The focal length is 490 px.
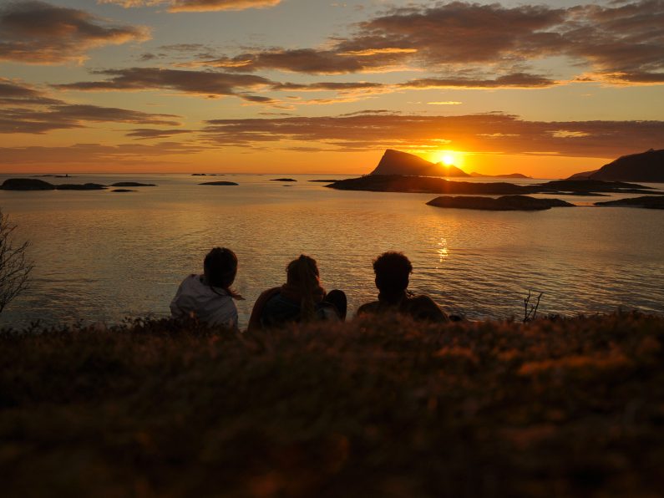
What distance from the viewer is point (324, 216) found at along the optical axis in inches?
2925

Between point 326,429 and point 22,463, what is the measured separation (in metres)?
1.39

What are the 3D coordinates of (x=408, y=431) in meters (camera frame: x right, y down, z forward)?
(0.40, 0.96, 2.60)

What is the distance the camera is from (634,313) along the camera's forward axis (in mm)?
7391

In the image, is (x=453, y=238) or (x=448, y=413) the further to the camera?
(x=453, y=238)

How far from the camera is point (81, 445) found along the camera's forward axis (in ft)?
8.11

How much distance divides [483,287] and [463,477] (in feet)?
84.6

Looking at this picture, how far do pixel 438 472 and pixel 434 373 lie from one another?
5.18 ft

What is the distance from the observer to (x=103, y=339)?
18.1 feet

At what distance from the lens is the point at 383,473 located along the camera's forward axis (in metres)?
2.18

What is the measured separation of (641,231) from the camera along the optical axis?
6008 centimetres

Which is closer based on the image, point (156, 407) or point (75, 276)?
point (156, 407)

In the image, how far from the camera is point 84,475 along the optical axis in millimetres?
2003

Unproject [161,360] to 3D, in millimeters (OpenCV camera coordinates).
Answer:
(-1453, 951, 4202)

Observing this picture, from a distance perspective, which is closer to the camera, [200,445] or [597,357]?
[200,445]

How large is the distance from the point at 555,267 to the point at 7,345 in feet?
111

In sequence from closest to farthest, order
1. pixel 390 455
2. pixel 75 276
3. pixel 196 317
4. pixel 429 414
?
pixel 390 455
pixel 429 414
pixel 196 317
pixel 75 276

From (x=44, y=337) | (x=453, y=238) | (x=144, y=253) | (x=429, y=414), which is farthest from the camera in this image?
(x=453, y=238)

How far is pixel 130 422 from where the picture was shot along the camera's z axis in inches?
108

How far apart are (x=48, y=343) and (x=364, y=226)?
184 feet

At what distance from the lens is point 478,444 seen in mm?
2391

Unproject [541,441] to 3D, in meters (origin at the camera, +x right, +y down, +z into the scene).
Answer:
(0.98, 0.90, 2.33)

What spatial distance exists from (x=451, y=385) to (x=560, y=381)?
2.22ft
